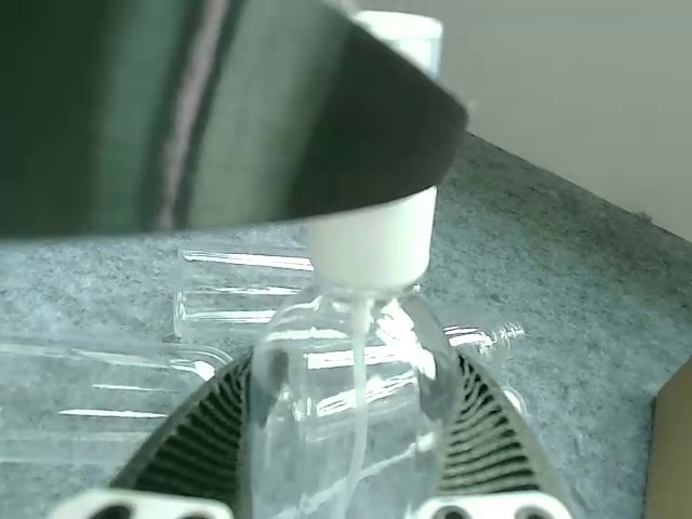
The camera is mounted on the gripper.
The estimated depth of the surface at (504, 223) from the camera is 34.3 centimeters.
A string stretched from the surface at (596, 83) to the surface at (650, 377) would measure 22.6 centimeters.
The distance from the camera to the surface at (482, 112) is 42.7 centimeters.
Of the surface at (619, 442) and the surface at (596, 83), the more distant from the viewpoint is the surface at (596, 83).
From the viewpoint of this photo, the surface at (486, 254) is 31.1 centimeters away.
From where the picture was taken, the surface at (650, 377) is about 26.6 centimeters away.
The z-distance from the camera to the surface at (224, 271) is 24.7 centimeters.
